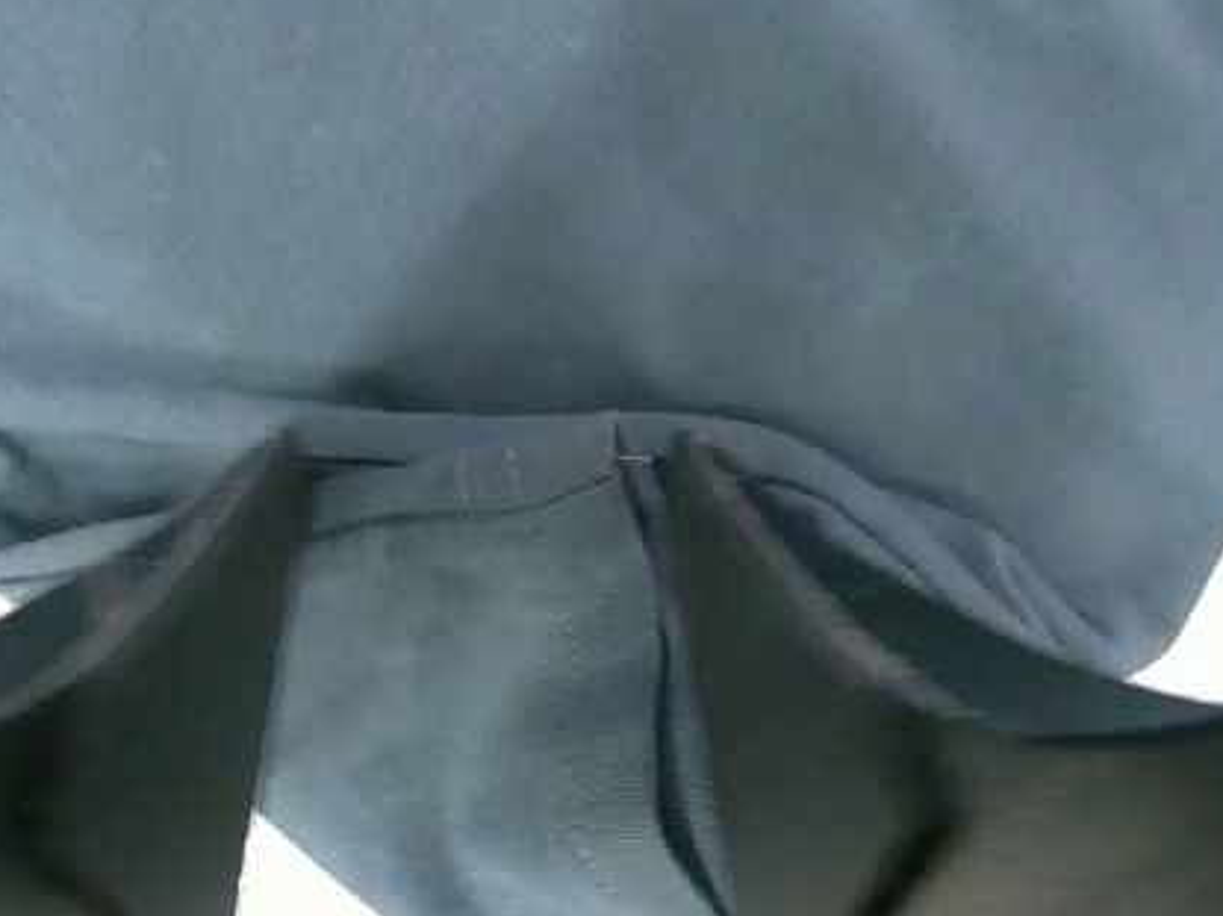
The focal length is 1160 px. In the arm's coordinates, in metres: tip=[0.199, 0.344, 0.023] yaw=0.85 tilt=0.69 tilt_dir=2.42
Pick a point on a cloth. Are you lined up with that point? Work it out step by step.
Cloth: at (859, 39)
Spot straight below the gripper: (480, 469)
Gap right in the picture ≈ 0.049 m
Gap up in the picture ≈ 0.055 m
Picture right, in the arm's axes = (cos(yaw), sin(yaw)) = (cos(0.85), sin(0.85)) = (0.660, 0.751)
Picture up, in the arm's axes = (-sin(yaw), cos(yaw)) = (-0.751, 0.660)
Move = gap right × picture right + gap up × picture up = 0.049 × (0.660, 0.751) + 0.055 × (-0.751, 0.660) = (-0.009, 0.073) m
Target = tip + move = (0.199, 0.344) + (-0.009, 0.073) = (0.190, 0.417) m
Distance to move = √((-0.009)² + 0.073²) = 0.074 m
Lined up (within 0.02 m)? 0.074 ≥ 0.02, so no
